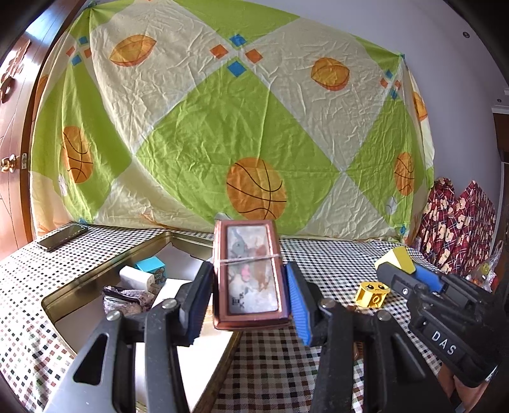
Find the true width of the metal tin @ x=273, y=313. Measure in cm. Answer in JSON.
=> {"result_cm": 3.9}
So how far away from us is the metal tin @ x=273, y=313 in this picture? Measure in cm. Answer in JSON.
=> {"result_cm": 9.6}
